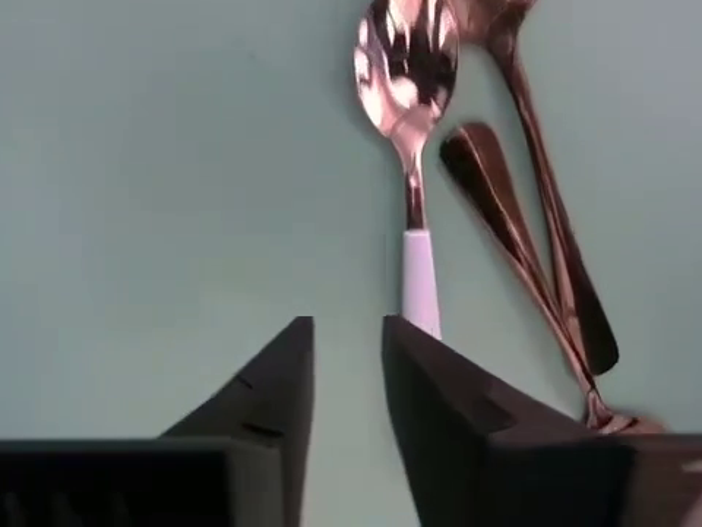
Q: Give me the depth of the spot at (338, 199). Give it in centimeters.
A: approx. 15.6 cm
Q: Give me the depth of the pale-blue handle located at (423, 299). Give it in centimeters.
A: approx. 16.5 cm
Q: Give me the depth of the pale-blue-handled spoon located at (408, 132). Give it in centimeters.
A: approx. 14.8 cm
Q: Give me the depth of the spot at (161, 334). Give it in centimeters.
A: approx. 16.5 cm
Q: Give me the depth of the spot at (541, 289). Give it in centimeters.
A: approx. 17.1 cm
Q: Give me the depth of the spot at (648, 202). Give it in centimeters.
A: approx. 16.7 cm
